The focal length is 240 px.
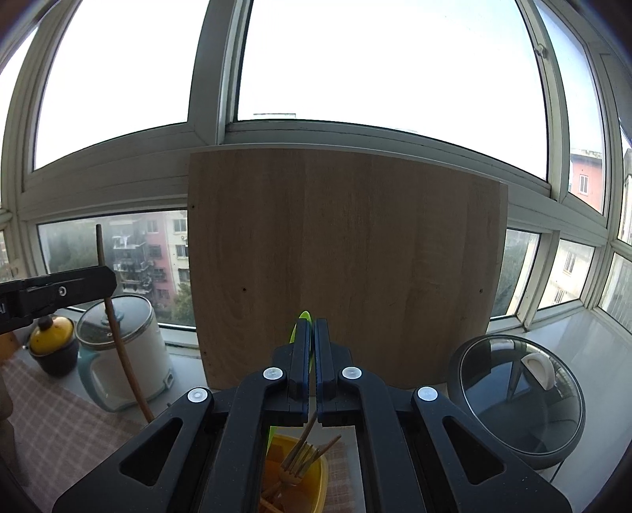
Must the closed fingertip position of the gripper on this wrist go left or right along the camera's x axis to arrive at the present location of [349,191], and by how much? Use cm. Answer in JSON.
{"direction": "right", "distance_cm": 5.2}

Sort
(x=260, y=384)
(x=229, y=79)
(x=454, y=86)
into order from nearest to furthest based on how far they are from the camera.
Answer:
(x=260, y=384)
(x=229, y=79)
(x=454, y=86)

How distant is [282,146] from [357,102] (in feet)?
0.66

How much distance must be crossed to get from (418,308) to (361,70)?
18.08 inches

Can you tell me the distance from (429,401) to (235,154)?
0.35m

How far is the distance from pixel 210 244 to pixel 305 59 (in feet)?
1.26

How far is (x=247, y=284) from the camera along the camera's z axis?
0.35 metres

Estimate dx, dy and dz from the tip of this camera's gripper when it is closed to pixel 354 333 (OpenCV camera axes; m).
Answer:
(0.068, 0.076, 0.244)

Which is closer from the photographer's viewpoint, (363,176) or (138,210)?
(363,176)

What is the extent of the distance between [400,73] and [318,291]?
1.512 ft

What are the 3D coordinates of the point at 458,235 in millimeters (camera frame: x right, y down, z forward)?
(242, -44, 347)

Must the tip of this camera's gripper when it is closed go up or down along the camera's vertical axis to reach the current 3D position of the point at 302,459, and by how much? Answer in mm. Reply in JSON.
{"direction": "down", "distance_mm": 145}

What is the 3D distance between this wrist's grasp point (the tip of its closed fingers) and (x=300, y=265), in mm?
220

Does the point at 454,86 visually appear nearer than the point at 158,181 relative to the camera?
No

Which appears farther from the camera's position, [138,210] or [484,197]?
[138,210]

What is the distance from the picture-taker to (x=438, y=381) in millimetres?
412

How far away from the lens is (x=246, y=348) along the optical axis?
37.3 cm

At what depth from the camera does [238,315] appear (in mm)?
360

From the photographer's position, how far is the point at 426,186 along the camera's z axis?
0.33 m

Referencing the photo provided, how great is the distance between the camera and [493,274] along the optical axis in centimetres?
36.6

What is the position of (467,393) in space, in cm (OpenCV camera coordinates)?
(19.9, 16.6, 22.9)

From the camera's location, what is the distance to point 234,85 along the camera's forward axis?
0.34 m

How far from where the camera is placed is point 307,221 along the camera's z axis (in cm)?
33.4

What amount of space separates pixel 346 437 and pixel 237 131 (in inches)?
21.29

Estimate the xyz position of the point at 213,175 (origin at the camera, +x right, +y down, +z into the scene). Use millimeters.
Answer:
(-141, -126, 314)

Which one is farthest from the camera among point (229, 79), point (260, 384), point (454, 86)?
point (454, 86)

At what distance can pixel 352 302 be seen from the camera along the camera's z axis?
362 millimetres
